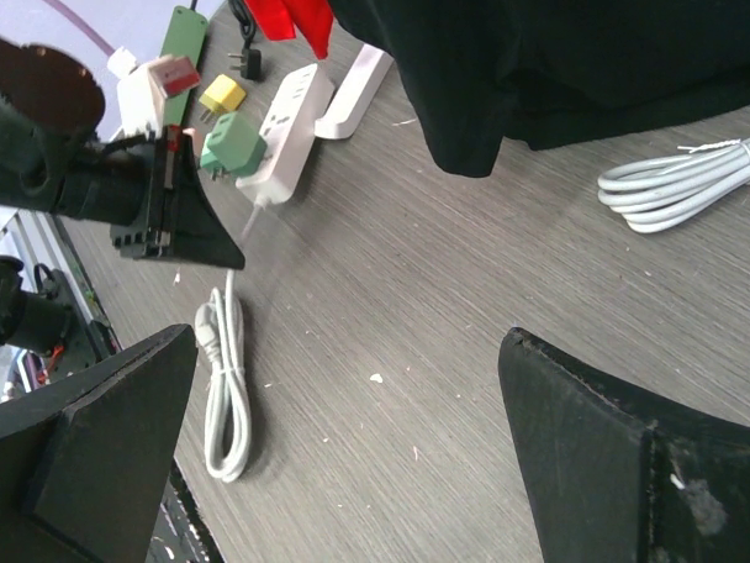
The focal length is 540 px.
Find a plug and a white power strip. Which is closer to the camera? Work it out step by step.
Plug: pixel (249, 57), depth ≈ 63.0 cm
White power strip: pixel (307, 88), depth ≈ 52.6 cm
Comparison: 52.6 < 63.0
Answer: white power strip
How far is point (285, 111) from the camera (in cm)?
52.6
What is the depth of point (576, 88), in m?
0.314
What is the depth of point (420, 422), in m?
0.384
